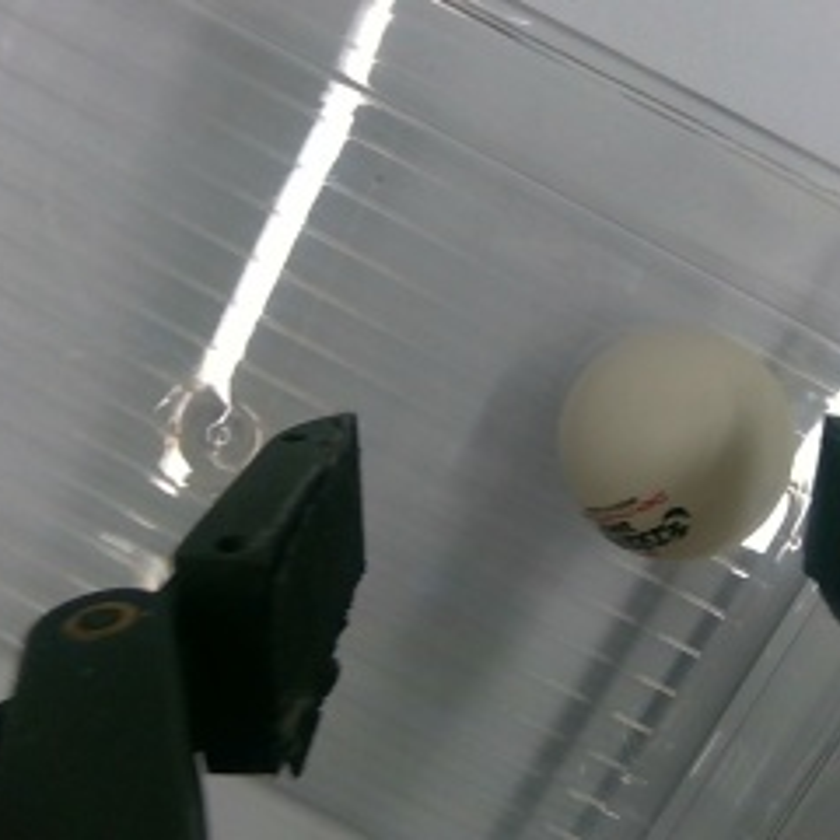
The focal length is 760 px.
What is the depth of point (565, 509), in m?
0.16
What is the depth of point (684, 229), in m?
0.15
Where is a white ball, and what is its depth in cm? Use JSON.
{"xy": [673, 428], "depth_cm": 9.6}
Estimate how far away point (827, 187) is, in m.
0.15
